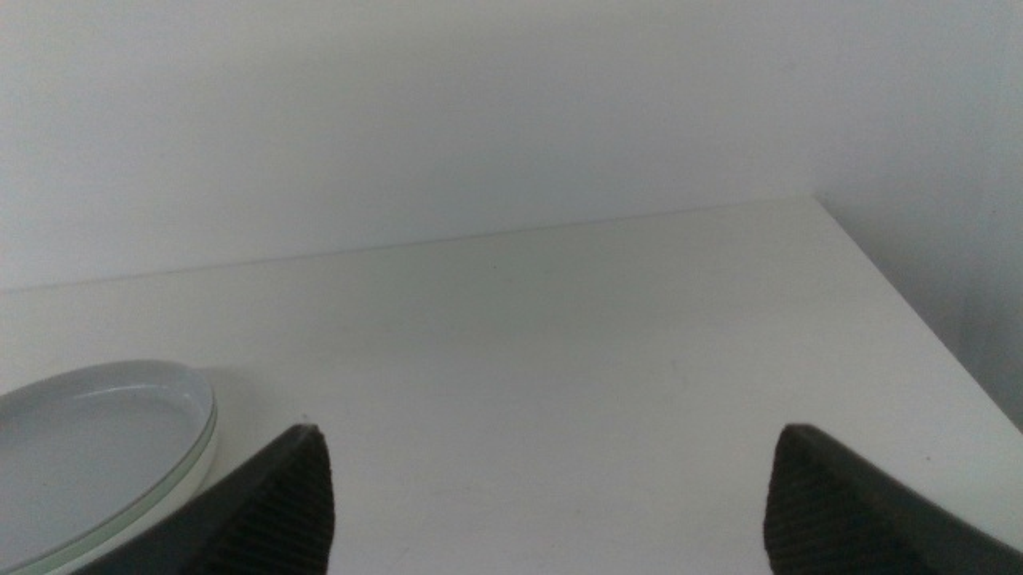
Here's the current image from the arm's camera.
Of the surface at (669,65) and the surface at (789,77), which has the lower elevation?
surface at (789,77)
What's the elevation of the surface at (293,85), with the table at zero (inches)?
6.1
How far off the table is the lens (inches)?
9.9
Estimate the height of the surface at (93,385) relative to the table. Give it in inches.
0.6
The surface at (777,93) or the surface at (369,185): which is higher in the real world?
surface at (777,93)
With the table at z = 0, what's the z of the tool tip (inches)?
6.6
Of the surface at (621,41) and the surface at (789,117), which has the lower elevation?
surface at (789,117)
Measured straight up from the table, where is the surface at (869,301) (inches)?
0.0
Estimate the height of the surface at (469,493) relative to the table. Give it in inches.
0.0
